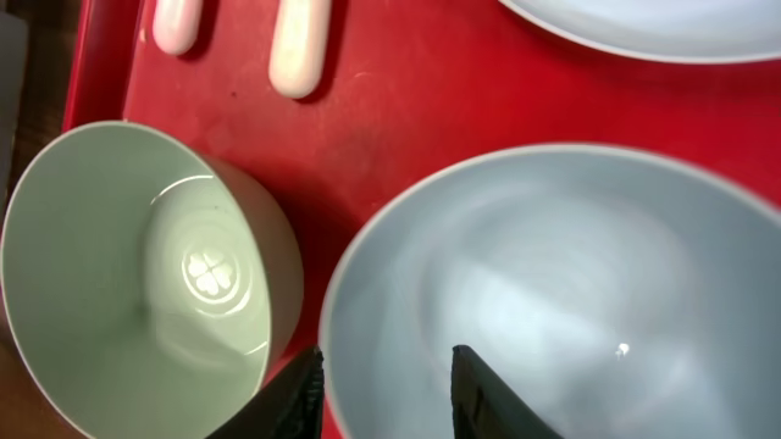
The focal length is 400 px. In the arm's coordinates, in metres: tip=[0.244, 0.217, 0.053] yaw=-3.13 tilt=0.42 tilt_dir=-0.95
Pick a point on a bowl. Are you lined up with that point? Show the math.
Bowl: pixel (579, 257)
Going straight down, the gripper lands at: (414, 314)
Gap right in the image ≈ 0.051 m
Gap up in the image ≈ 0.019 m
Image right, in the arm's axes = (cos(yaw), sin(yaw)) = (cos(-3.13), sin(-3.13)) = (-1.000, -0.012)
Image up, in the arm's axes = (-sin(yaw), cos(yaw)) = (0.012, -1.000)
Move = gap right × image right + gap up × image up = 0.051 × (-1.000, -0.012) + 0.019 × (0.012, -1.000) = (-0.051, -0.020) m
New position = tip + move = (0.244, 0.217) + (-0.051, -0.020) = (0.193, 0.197) m
Length of the move = √((-0.051)² + (-0.020)²) = 0.055 m
Lined up (within 0.02 m)? 0.055 ≥ 0.02, so no
